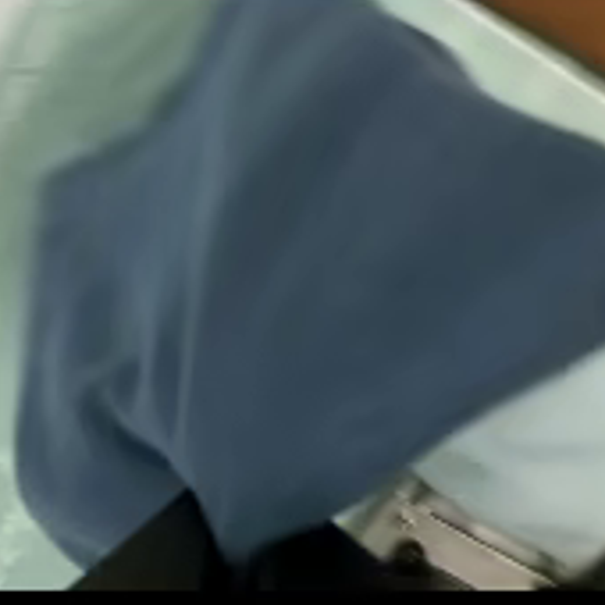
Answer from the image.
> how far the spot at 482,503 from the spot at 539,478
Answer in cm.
About 3.5 cm.
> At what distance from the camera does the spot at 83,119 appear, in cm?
About 44.7 cm.
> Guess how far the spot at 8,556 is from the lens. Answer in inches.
About 20.6 in.
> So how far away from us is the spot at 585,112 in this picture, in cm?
About 43.4 cm.
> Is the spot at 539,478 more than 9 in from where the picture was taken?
Yes.
